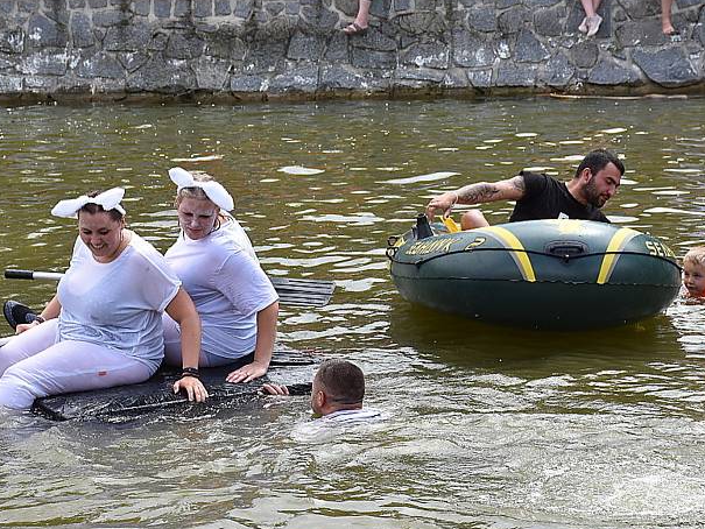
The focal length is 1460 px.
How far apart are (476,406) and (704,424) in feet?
3.56

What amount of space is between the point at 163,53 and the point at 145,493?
14436 millimetres

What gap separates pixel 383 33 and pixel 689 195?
25.8 ft

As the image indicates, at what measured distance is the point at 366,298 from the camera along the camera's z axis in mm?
9400

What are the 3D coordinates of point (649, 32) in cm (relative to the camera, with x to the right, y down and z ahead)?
(386, -302, 1898)

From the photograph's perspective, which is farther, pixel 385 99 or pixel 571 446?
pixel 385 99

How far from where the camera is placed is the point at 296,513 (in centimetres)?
551

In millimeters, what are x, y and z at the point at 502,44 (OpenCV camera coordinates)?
(1989, -2906, 19327)

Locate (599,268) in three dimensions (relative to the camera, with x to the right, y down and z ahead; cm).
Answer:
(135, 2, 799)

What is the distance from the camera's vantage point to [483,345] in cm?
831

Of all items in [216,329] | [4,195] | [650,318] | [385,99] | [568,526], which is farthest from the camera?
[385,99]

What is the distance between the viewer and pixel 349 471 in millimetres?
5984

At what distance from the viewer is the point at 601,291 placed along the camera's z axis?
8.01m

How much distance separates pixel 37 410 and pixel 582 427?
2.53m

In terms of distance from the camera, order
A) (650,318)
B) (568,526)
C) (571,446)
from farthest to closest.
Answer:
(650,318) → (571,446) → (568,526)

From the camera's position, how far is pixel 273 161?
48.0 ft

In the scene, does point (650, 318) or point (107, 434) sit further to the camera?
point (650, 318)

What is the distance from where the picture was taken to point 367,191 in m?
12.9

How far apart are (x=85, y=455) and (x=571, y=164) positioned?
8496mm

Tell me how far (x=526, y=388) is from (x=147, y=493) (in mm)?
2299

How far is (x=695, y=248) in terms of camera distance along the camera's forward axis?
9394 millimetres

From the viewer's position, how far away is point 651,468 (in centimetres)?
579

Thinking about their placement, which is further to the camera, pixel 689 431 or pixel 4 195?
pixel 4 195
